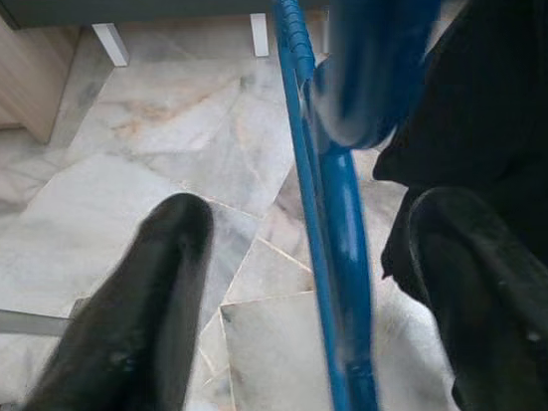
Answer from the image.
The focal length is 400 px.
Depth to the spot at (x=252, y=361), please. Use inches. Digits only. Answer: 28.9
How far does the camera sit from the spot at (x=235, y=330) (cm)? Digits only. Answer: 76.1
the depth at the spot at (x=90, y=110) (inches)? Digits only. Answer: 40.2
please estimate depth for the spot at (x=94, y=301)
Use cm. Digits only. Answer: 6.7
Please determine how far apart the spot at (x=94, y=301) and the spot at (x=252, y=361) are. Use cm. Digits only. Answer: 72.0
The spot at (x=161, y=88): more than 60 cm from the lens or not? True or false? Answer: True
